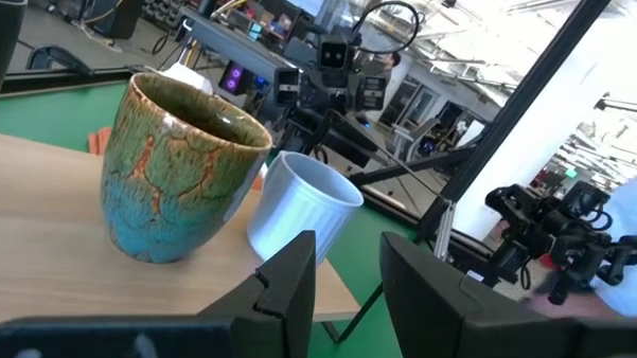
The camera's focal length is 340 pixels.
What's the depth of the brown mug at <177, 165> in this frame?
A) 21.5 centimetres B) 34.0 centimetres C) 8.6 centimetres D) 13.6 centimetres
A
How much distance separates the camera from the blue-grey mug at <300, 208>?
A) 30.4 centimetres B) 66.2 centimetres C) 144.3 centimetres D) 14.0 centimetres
A
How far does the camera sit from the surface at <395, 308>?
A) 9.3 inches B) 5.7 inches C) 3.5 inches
C
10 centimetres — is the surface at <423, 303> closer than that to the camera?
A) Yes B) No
A
